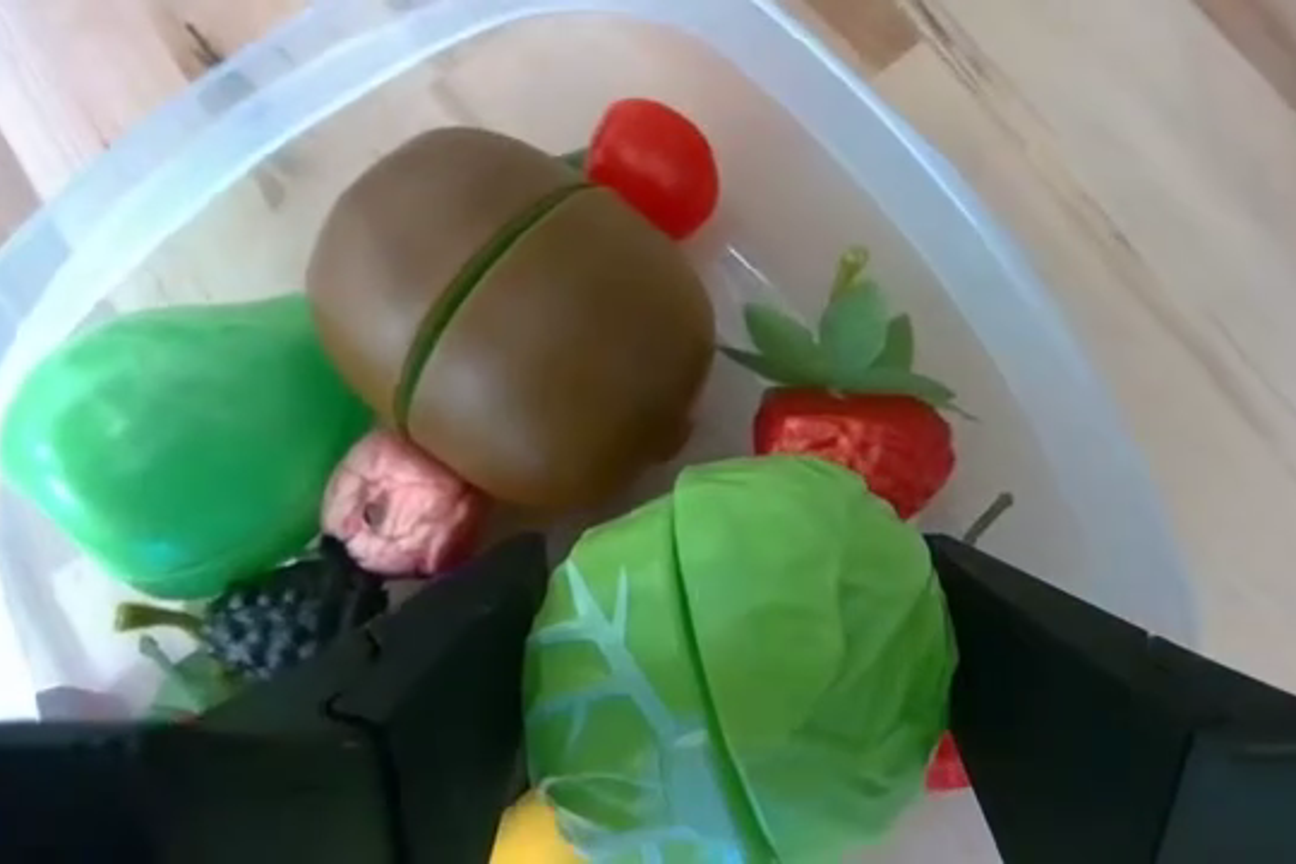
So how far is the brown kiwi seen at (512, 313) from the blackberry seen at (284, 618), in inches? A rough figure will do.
2
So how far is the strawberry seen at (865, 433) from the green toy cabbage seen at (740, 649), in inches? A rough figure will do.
2
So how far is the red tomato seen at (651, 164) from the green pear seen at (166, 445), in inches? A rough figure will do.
3
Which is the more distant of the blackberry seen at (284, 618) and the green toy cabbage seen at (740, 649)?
blackberry
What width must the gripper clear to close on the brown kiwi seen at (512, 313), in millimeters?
64
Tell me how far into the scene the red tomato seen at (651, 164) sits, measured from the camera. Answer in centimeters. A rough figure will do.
13
